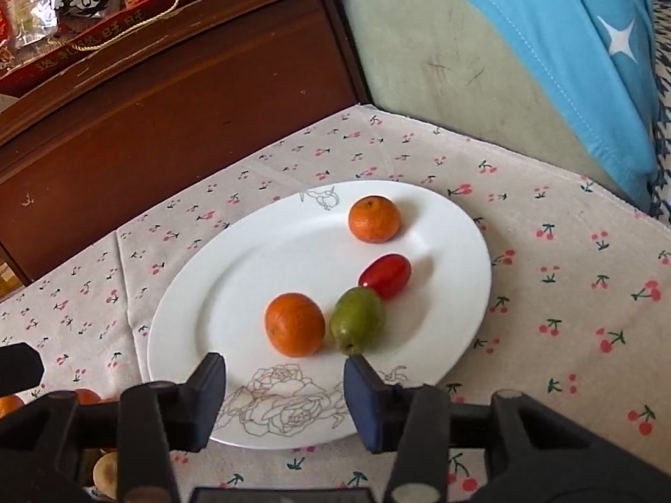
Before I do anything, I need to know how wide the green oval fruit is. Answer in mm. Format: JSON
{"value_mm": 29}
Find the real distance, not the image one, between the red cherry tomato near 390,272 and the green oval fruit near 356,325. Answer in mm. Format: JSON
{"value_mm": 42}
